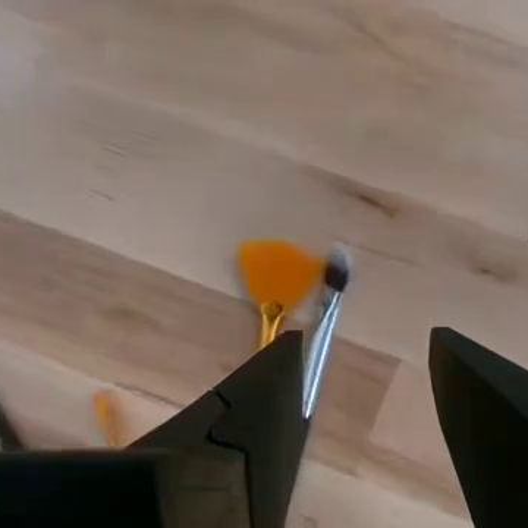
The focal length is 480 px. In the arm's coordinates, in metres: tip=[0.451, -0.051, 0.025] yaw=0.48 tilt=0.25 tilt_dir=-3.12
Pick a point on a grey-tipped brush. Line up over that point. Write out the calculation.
Grey-tipped brush: at (327, 314)
Going straight down, the gripper lands at: (388, 307)
Gap right in the picture ≈ -0.017 m
Gap up in the picture ≈ -0.002 m
Picture right, in the arm's axes = (cos(yaw), sin(yaw)) = (cos(0.48), sin(0.48)) = (0.887, 0.462)
Picture up, in the arm's axes = (-sin(yaw), cos(yaw)) = (-0.462, 0.887)
Move = gap right · picture right + gap up · picture up = -0.017 · (0.887, 0.462) + (-0.002) · (-0.462, 0.887) = (-0.014, -0.010) m
New position = tip + move = (0.451, -0.051) + (-0.014, -0.010) = (0.437, -0.061) m
Length of the move = √((-0.014)² + (-0.010)²) = 0.017 m
Lined up before moving (within 0.02 m)? 0.017 < 0.02, so yes
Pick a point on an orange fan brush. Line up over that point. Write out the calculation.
Orange fan brush: at (277, 272)
Going straight down, the gripper lands at: (388, 307)
Gap right in the picture ≈ -0.031 m
Gap up in the picture ≈ 0.009 m
Picture right, in the arm's axes = (cos(yaw), sin(yaw)) = (cos(0.48), sin(0.48)) = (0.887, 0.462)
Picture up, in the arm's axes = (-sin(yaw), cos(yaw)) = (-0.462, 0.887)
Move = gap right · picture right + gap up · picture up = -0.031 · (0.887, 0.462) + 0.009 · (-0.462, 0.887) = (-0.032, -0.006) m
New position = tip + move = (0.451, -0.051) + (-0.032, -0.006) = (0.419, -0.057) m
Length of the move = √((-0.032)² + (-0.006)²) = 0.033 m
Lined up before moving (within 0.02 m)? 0.033 ≥ 0.02, so no
